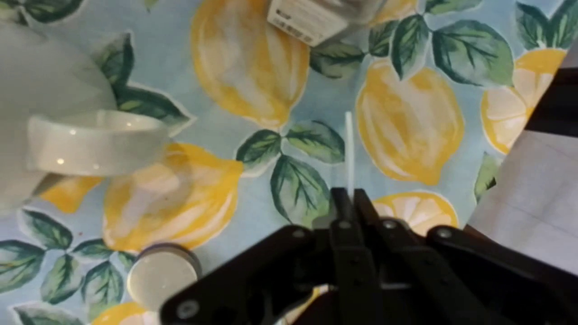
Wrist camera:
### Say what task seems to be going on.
The gripper seems to be holding or moving a thin pale stick-like item over the table, though the exact task isn't clear.

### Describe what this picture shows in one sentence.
A black robotic gripper points over a light blue tablecloth printed with lemons and green leaves, with a white handled vessel, a small round lidded container and part of a whitish object with a printed label nearby.

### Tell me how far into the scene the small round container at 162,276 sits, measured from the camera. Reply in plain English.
Seen from the camera, the small round container at 162,276 lies at a depth of 0.198 m.

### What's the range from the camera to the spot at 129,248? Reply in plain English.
The z-distance from the camera to the spot at 129,248 is 0.201 m.

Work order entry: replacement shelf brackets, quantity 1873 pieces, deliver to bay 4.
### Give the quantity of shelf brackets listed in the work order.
1873 pieces

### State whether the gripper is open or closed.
The gripper looks closed, or nearly so, with a thin pale strip visible at its tip.

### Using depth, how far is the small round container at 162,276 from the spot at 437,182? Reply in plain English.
Taking depth into account, the small round container at 162,276 and the spot at 437,182 are 0.183 m apart.

